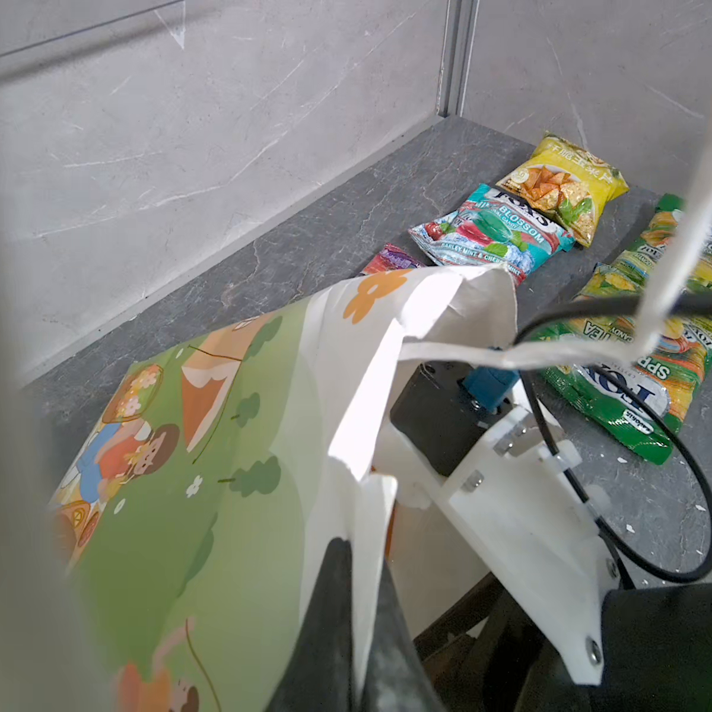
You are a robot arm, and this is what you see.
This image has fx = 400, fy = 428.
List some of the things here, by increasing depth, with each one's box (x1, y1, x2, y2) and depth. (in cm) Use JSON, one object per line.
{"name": "blue candy bag", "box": [408, 184, 574, 284], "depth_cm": 45.2}
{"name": "yellow snack bag", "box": [498, 133, 629, 247], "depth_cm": 47.5}

